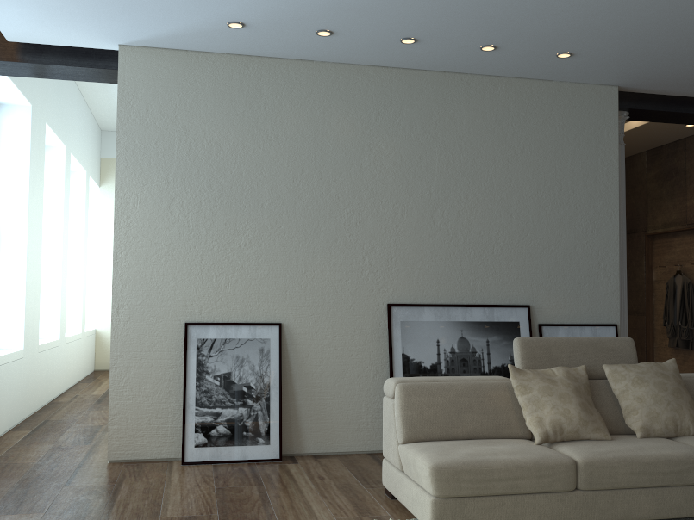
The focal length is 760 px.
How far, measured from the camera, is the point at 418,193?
5994 mm

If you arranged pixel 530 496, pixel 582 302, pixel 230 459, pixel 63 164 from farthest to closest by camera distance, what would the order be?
pixel 63 164, pixel 582 302, pixel 230 459, pixel 530 496

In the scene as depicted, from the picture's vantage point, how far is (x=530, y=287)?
6135 mm

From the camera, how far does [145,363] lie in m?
5.52

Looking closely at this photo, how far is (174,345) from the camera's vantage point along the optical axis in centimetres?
557

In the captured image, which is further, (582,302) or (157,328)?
(582,302)

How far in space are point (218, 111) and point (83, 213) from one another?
6.14 m

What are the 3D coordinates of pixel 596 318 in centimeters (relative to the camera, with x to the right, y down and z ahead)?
(206, 48, 624)

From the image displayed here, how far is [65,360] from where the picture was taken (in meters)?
9.73

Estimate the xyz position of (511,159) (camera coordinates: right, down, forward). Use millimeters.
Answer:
(1337, -815, 6163)

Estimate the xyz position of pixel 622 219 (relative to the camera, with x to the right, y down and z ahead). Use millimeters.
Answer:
(2472, -361, 6789)

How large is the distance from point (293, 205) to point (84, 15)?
6.27ft

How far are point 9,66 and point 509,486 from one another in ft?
15.5

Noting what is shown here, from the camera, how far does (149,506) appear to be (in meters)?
4.28

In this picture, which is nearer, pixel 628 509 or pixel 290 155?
pixel 628 509

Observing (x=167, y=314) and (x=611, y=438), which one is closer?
(x=611, y=438)

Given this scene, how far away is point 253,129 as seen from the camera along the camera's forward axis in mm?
5766

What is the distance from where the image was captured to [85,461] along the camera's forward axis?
5468 mm

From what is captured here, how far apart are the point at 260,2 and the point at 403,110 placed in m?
1.64

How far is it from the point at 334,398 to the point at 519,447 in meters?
2.06

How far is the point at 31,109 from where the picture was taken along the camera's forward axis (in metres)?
7.43

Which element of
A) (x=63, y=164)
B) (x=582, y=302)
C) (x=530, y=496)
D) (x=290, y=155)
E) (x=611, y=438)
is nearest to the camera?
(x=530, y=496)

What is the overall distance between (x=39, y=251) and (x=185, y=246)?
3018 millimetres
